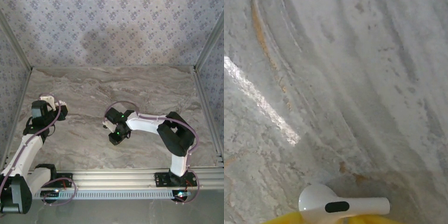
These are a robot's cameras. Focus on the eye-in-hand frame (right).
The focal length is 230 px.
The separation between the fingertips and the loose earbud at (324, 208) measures 0.5in.
